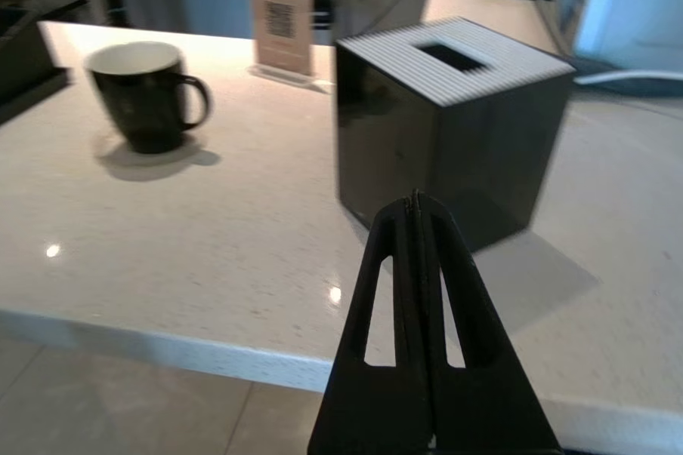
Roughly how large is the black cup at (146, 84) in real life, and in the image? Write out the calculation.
Real span ≈ 11.9 cm
Edges: (120, 44), (184, 142)
Span in pixels = √((184 − 120)² + (142 − 44)²) = 117 px
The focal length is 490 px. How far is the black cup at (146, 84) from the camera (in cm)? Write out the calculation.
Depth = focal length × real span / span in pixels = 490 × 11.9 / 117 = 49.8 cm
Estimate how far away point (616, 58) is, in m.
0.657
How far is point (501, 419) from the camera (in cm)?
7.2
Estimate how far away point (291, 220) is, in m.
0.433
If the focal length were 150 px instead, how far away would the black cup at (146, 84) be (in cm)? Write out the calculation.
Depth = focal length × real span / span in pixels = 150 × 11.9 / 117 = 15.3 cm
